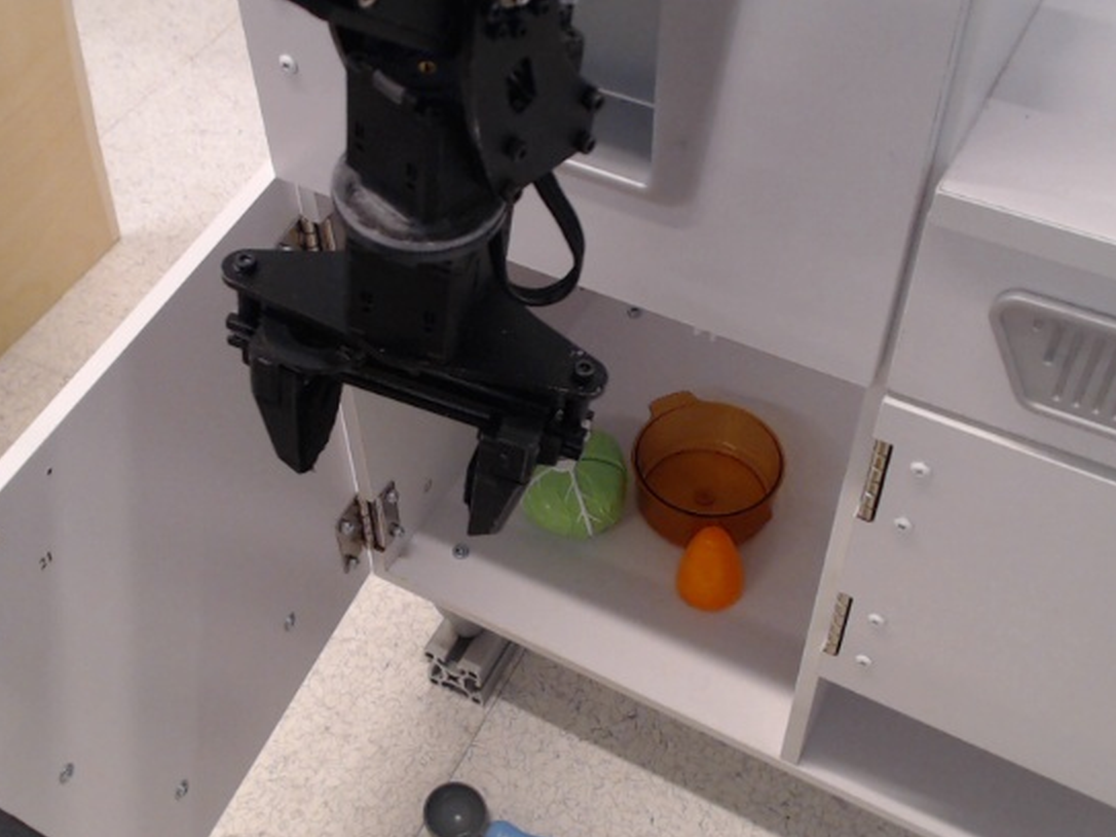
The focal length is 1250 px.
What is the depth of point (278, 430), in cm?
34.8
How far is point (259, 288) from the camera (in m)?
0.32
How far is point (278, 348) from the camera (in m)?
0.33
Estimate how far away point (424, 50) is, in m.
0.26
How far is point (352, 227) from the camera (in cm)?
27.4
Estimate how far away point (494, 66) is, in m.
0.23
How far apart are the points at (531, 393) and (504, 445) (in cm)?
1.5
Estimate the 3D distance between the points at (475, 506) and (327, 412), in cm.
5.6
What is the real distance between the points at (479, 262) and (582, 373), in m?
0.04
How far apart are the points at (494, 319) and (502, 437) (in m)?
0.03
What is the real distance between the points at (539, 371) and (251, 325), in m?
0.08
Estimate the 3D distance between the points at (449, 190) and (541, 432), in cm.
8.1
